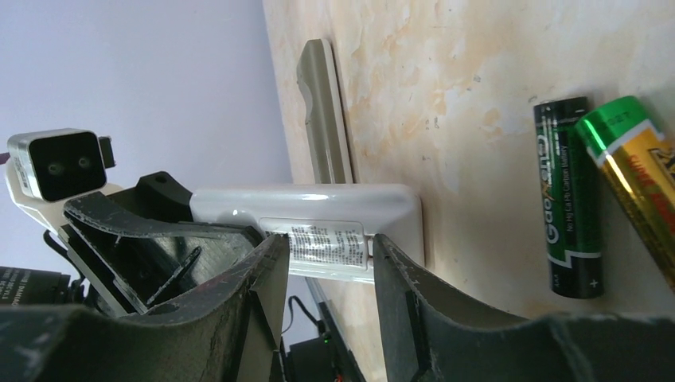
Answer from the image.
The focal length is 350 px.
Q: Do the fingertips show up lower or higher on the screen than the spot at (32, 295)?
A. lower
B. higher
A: B
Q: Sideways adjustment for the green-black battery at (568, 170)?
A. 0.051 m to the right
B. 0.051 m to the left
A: A
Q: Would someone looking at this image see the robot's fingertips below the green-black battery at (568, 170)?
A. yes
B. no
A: A
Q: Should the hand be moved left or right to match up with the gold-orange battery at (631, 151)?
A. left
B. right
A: B
